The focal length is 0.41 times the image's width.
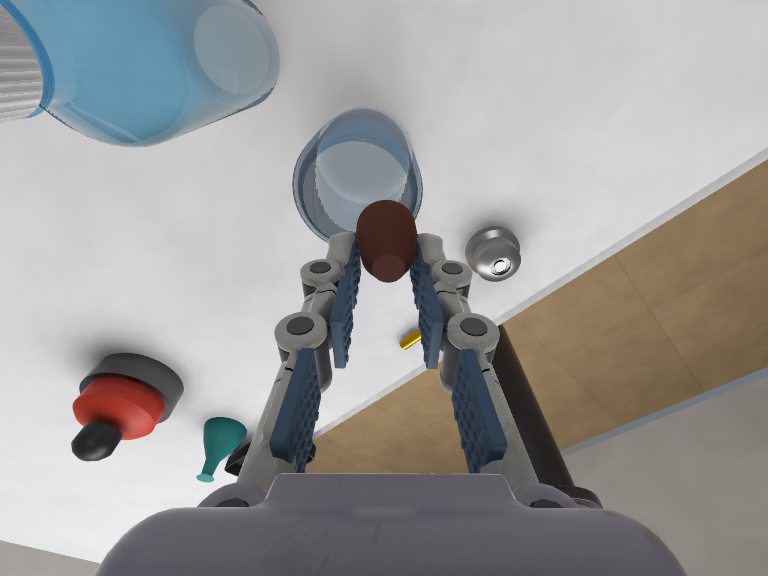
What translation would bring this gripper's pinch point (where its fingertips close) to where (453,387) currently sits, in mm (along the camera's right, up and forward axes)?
(20, -35, -40)

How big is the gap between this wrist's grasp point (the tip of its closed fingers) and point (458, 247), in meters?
0.19

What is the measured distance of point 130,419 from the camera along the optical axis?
36.5cm

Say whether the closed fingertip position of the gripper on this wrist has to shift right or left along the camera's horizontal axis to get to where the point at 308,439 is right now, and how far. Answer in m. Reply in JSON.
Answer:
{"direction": "left", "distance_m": 0.020}

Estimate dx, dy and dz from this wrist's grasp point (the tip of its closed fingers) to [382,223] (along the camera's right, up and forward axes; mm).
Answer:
(-1, 19, -15)

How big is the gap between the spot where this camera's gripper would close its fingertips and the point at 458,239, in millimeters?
183

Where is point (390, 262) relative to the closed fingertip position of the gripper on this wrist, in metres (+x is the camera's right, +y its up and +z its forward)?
(0.002, 0.004, -0.022)

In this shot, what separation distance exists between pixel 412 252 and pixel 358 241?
0.91 inches

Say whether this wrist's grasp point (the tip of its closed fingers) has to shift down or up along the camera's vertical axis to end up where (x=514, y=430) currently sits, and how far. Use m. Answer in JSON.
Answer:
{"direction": "down", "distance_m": 0.038}

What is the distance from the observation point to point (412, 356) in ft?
1.29

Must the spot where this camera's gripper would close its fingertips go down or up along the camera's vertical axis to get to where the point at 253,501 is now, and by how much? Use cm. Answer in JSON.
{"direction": "down", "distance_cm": 4.2}

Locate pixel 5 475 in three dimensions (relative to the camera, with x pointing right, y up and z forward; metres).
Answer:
(-0.634, -0.314, 0.556)

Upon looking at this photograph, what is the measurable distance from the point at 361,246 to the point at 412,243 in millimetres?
19

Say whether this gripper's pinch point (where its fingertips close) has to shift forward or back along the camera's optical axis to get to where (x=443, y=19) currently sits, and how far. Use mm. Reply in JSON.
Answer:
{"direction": "forward", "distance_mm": 75}

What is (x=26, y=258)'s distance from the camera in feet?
1.04

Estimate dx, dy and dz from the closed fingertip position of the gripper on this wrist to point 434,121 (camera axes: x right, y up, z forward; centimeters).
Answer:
(3.7, 12.0, 10.9)

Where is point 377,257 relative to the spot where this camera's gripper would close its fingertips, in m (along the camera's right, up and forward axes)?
(-0.003, 0.006, -0.023)

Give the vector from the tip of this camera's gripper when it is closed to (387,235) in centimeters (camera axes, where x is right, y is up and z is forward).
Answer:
(0.1, 1.4, -2.0)

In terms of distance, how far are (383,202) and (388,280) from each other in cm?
3.6

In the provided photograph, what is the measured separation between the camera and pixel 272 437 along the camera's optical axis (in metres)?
0.07
